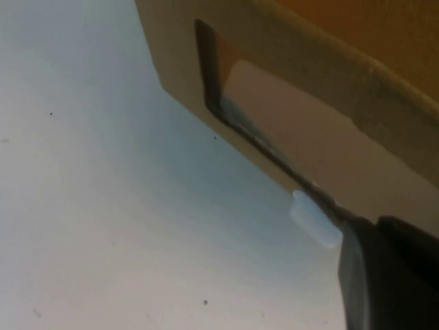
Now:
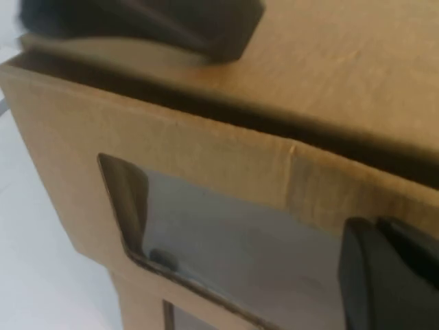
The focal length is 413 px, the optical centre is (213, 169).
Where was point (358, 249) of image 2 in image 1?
on the gripper
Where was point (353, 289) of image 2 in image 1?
on the gripper
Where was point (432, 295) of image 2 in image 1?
on the gripper
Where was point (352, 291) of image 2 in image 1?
on the gripper
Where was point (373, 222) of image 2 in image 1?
on the gripper
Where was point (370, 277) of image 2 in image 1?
on the gripper
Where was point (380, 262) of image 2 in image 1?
on the gripper
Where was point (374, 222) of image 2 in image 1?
on the gripper
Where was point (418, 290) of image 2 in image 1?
on the gripper
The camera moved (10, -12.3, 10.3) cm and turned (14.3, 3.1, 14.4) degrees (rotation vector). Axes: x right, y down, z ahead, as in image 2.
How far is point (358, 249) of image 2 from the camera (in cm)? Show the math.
Match in image 1: it moves with the camera, so can't triangulate
Depth ≈ 9.6 cm
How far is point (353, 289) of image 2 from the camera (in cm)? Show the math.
Match in image 1: it moves with the camera, so can't triangulate
Depth ≈ 10.0 cm
